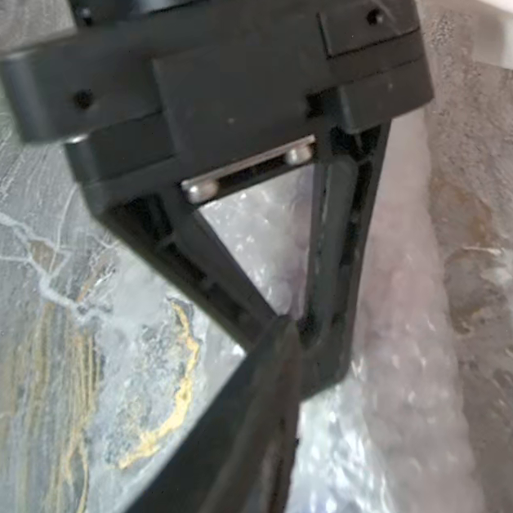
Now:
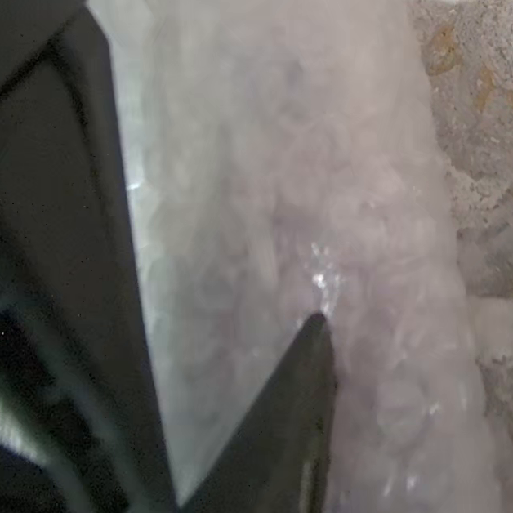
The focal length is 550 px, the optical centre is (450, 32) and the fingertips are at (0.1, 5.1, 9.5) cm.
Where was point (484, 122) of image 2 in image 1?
[438, 207]
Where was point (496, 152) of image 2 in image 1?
[445, 228]
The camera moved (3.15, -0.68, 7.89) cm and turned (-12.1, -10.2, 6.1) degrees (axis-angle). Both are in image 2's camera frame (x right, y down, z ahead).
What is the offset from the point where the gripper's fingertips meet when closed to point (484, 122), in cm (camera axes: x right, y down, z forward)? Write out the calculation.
In image 1: (438, 207)
Lens distortion: small
Corrected for the turn = (438, 207) rotated by (12.1, 10.2, -6.1) degrees = (547, 82)
Disparity in x = 547 - 484 = 63 px
Pixels from centre = 547 - 450 = 97 px
Depth = (focal length * move right - pixels from centre * move ahead) / disparity = (550 * 3.15 - 97 * 7.89) / 63 = (1732.5 - 765.33) / 63 = 967.17 / 63 = 15.4 cm
Right of the camera ~ 1.0 cm
Down from the camera ~ 2.3 cm
Offset = (right, down, depth) - fingertips = (1.0, 2.3, 15.4) - (0.1, 5.1, 9.5) = (0.9, -2.8, 5.9) cm
Between the fingers? no
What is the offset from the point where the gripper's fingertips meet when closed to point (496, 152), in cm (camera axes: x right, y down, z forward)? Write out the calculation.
In image 1: (445, 228)
Lens distortion: small
Corrected for the turn = (445, 228) rotated by (12.1, 10.2, -6.1) degrees = (556, 101)
Disparity in x = 556 - 496 = 60 px
Pixels from centre = 556 - 450 = 106 px
Depth = (focal length * move right - pixels from centre * move ahead) / disparity = (550 * 3.15 - 106 * 7.89) / 60 = (1732.5 - 836.34) / 60 = 896.16 / 60 = 14.9 cm
Right of the camera ~ 1.2 cm
Down from the camera ~ 3.0 cm
Offset = (right, down, depth) - fingertips = (1.2, 3.0, 14.9) - (0.1, 5.1, 9.5) = (1.1, -2.1, 5.4) cm
Between the fingers? no
